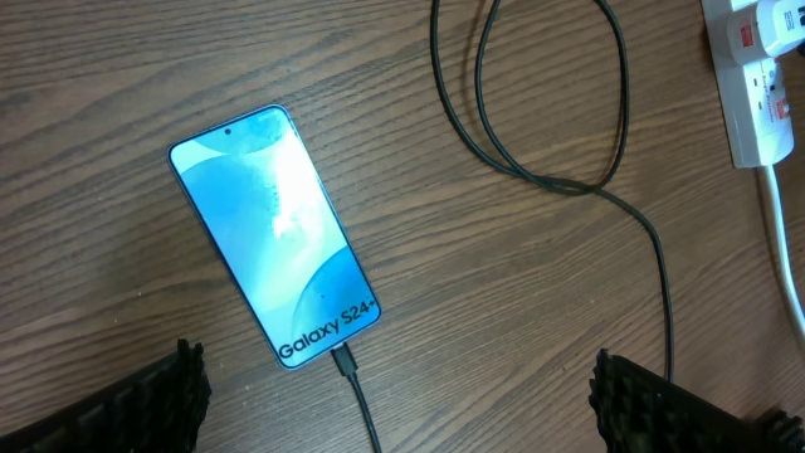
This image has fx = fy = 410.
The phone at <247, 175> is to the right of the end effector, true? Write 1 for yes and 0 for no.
0

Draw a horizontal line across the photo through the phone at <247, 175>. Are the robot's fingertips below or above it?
Below.

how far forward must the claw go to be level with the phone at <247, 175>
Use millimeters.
About 167 millimeters.

